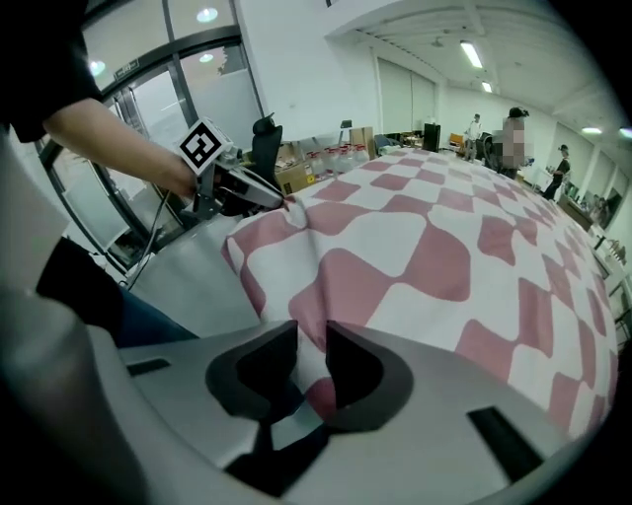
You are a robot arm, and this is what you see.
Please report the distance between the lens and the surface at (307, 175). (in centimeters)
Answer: Close to 159.9 cm.
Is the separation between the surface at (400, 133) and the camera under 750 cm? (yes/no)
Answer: Yes.
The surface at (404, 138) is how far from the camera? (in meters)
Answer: That's 2.974 m.
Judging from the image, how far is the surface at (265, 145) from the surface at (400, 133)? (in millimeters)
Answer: About 3912 mm.
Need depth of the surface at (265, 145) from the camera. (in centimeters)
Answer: The camera is 114.9 cm from the surface at (265, 145).
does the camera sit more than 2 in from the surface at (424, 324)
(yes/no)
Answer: Yes.
